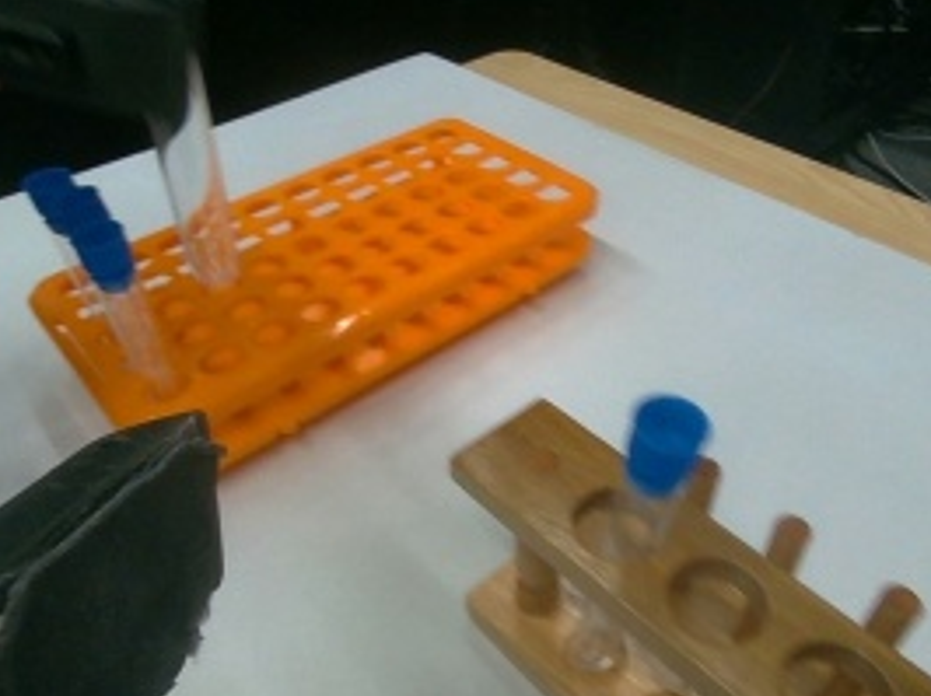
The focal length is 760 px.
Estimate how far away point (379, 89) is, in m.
0.59
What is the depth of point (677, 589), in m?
0.18
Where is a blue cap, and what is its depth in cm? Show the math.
Position in the image: (673, 424)
Endpoints: (650, 490), (680, 400)
Size in the image = sqrt((680 - 650)^2 + (490 - 400)^2) = 95 px
Physical size ≈ 2.0 cm
Distance from the camera = focal length * physical size / size in the image = 760 * 2.0 / 95 = 16.0 cm
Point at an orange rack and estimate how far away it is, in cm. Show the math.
Position in the image: (421, 232)
Endpoints: (89, 391), (587, 185)
Size in the image = sqrt((587 - 89)^2 + (391 - 185)^2) = 539 px
Physical size ≈ 24.0 cm
Distance from the camera = focal length * physical size / size in the image = 760 * 24.0 / 539 = 33.8 cm
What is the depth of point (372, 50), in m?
1.37
